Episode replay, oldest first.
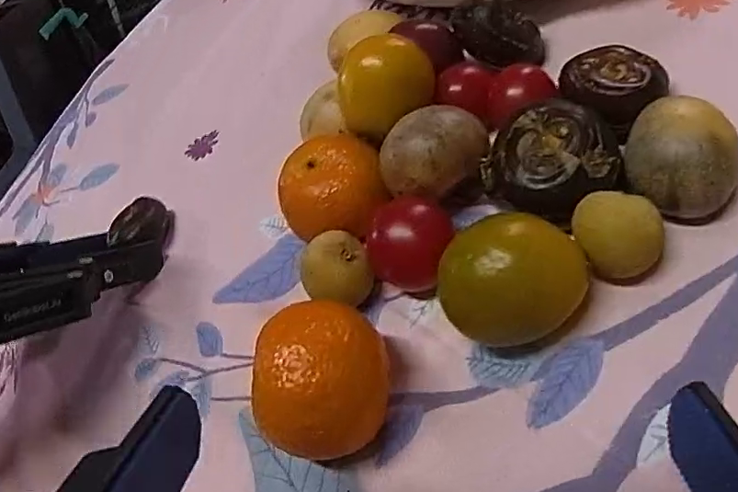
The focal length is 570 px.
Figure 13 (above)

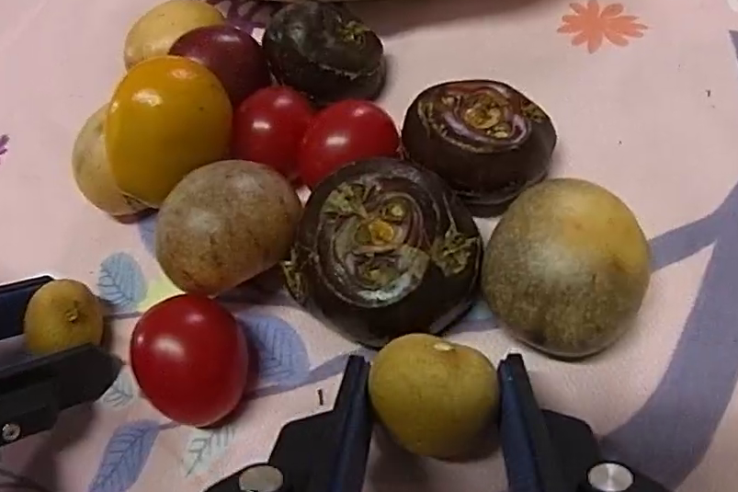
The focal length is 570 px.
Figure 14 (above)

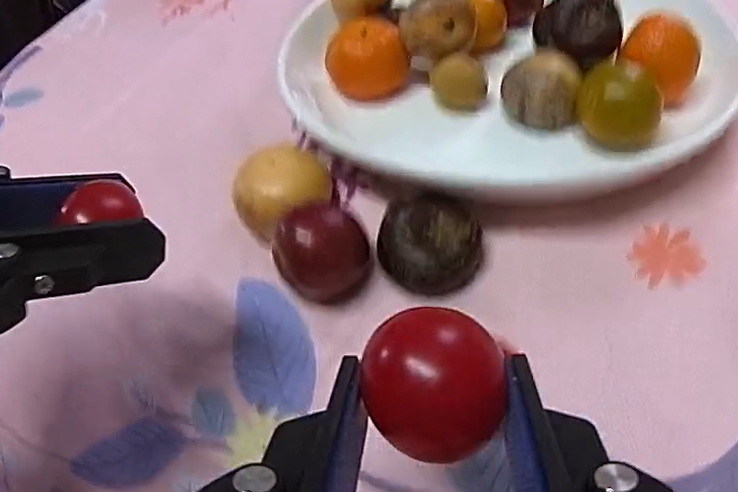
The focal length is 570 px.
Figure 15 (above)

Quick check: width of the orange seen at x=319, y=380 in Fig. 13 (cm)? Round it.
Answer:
Around 4 cm across.
